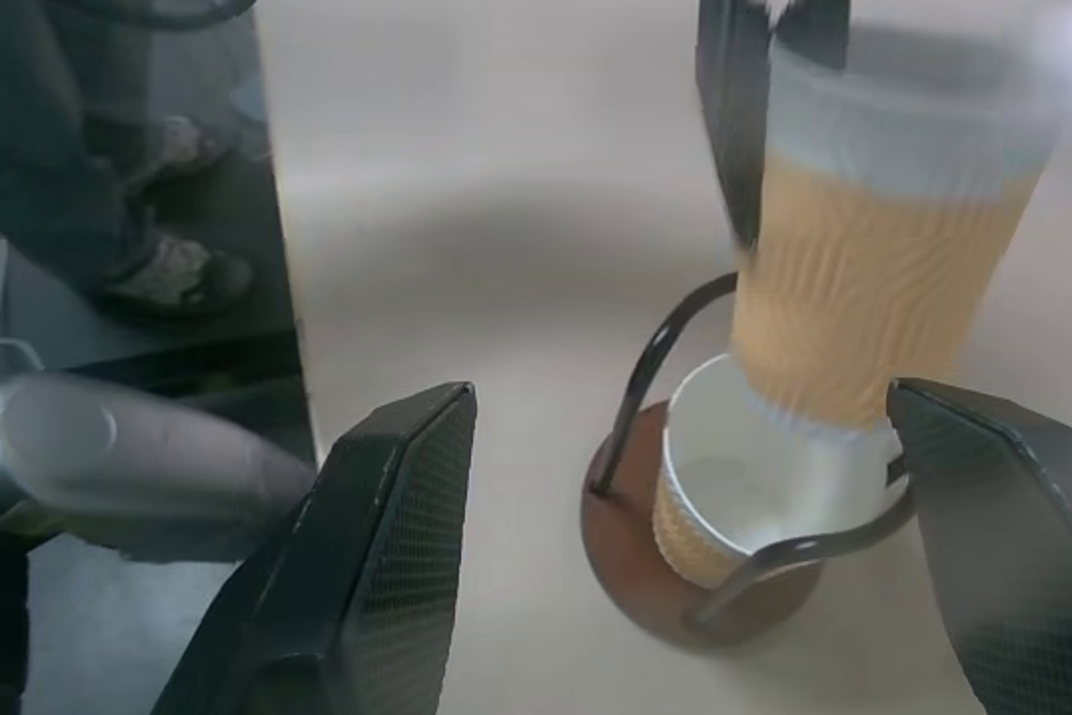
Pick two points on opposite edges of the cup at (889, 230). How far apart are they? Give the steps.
Real size ≈ 5.5 cm
Edges: (762, 212), (1005, 247)
Size in pixels = √((1005 - 762)² + (247 - 212)²) = 246 px
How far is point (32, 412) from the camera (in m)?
0.37
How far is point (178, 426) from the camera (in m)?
0.44
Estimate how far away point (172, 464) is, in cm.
42.1
